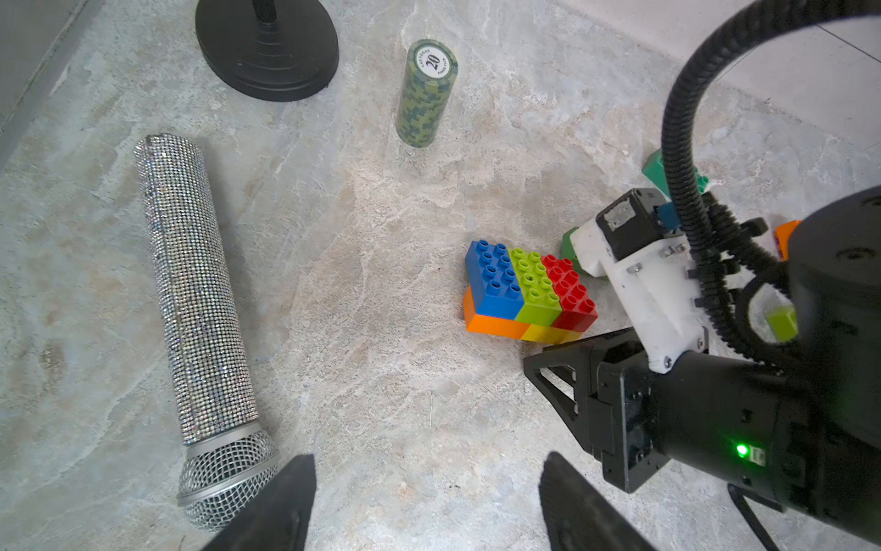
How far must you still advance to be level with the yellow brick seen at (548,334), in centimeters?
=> Estimated 14.7cm.
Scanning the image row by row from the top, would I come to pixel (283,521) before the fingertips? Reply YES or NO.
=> NO.
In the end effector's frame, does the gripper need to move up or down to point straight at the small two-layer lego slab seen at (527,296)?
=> In the gripper's frame, pointing straight at the small two-layer lego slab seen at (527,296) requires the gripper to move down.
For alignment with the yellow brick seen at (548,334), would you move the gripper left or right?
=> My answer: right.
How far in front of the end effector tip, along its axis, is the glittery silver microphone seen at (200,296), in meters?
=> 0.100m along the approach axis.
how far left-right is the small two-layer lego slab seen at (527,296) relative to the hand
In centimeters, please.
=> 7.4cm right to line up with the small two-layer lego slab seen at (527,296).
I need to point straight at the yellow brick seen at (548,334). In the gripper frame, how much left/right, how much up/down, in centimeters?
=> The sideways and vertical offset from the gripper's axis to the yellow brick seen at (548,334) is 9.8cm right and 5.8cm down.
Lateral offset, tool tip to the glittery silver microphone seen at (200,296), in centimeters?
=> Maybe 13.6cm left.
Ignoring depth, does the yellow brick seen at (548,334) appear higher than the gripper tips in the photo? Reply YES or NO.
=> YES.
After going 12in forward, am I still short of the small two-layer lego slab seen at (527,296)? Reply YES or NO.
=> NO
